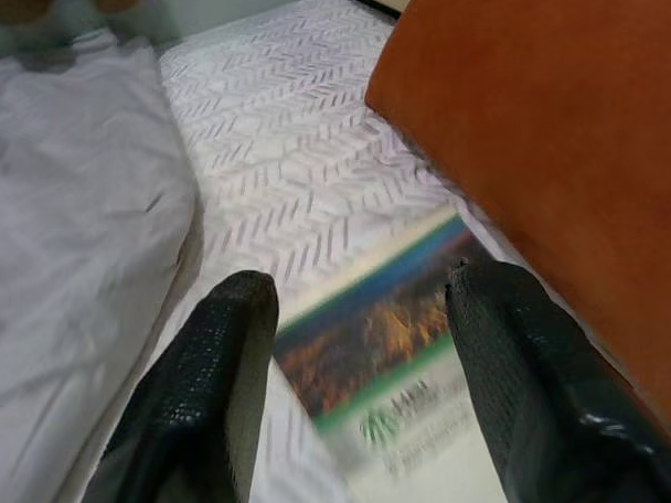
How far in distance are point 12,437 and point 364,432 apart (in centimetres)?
22.5

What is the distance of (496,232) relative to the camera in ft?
1.288

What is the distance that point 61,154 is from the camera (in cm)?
56.0

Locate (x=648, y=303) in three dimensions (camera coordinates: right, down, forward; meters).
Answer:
(0.194, 0.033, 0.272)

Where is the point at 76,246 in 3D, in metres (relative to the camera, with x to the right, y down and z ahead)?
(-0.261, -0.005, 0.441)

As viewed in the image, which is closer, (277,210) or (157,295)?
(157,295)

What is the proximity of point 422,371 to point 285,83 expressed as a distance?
49.3 cm

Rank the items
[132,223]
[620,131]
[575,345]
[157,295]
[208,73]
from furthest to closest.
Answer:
[208,73]
[132,223]
[157,295]
[620,131]
[575,345]

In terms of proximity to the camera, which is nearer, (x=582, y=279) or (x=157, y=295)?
(x=582, y=279)

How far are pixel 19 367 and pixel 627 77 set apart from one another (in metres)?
0.456

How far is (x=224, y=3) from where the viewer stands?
0.845m

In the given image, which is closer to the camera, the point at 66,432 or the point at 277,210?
the point at 66,432

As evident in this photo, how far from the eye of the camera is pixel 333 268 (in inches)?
15.72

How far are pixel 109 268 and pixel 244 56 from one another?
51.5 cm

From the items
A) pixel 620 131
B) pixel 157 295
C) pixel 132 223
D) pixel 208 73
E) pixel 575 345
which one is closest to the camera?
pixel 575 345

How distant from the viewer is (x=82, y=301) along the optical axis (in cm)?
33.4

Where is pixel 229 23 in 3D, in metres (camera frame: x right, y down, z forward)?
(-0.207, -0.443, 0.848)

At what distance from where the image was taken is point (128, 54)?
74.7 centimetres

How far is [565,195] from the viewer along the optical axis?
31.4 cm

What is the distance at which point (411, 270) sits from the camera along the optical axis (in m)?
0.381

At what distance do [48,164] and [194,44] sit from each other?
384 mm

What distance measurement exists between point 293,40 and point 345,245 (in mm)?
499

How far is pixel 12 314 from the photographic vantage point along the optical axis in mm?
388
